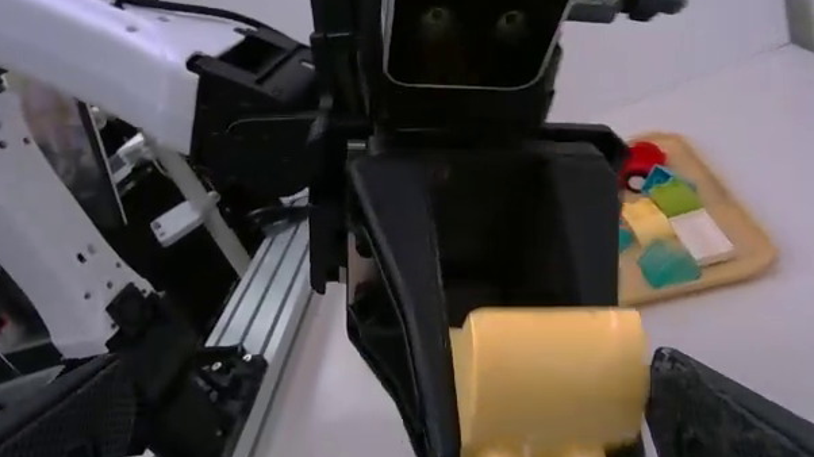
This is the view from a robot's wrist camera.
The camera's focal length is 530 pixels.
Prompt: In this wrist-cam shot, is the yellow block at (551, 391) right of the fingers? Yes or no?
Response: Yes.

